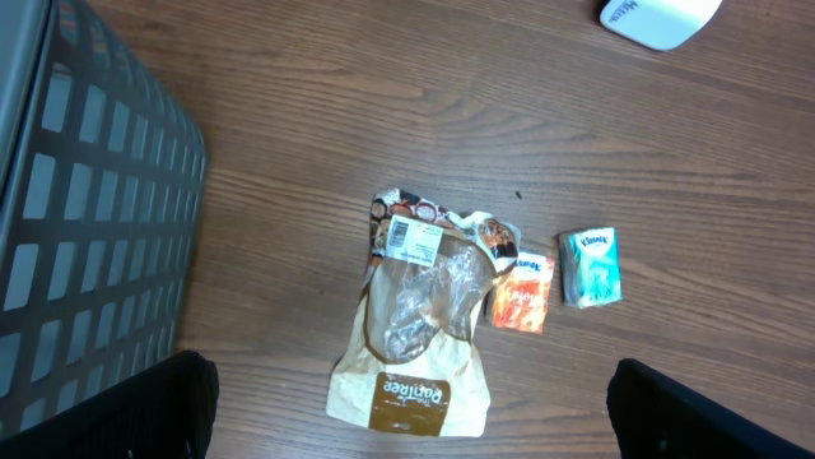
Does the white barcode label measure wider than 6.2 cm across? Format: JSON -> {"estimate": false}
I'd like to know which is nearer the camera: the dark basket or the white barcode label. Format: JSON -> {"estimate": "dark basket"}
